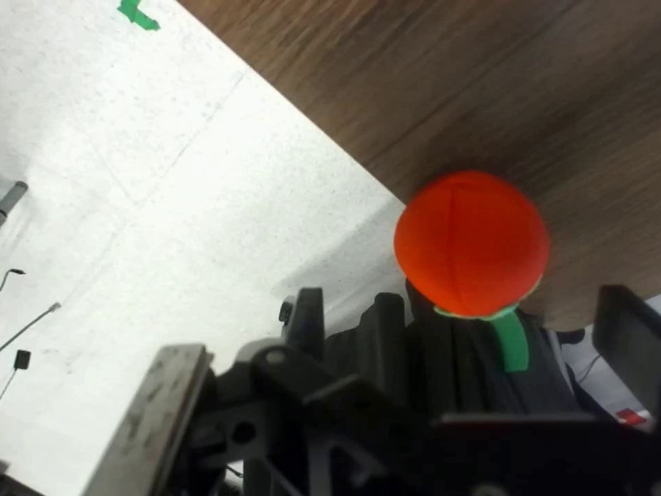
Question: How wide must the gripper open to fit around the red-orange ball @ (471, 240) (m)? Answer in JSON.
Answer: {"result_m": 0.051}

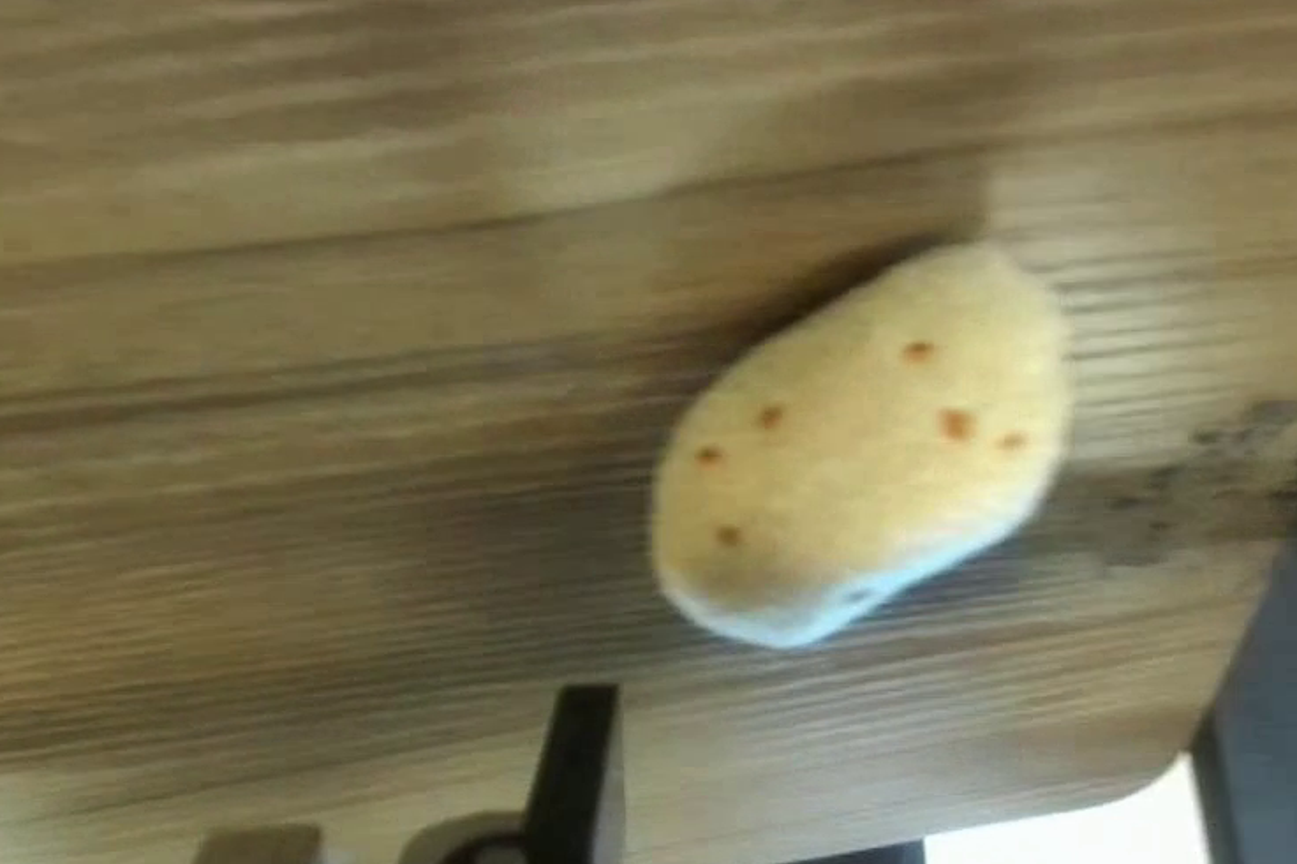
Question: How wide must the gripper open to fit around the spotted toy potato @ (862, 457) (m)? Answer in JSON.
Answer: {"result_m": 0.036}

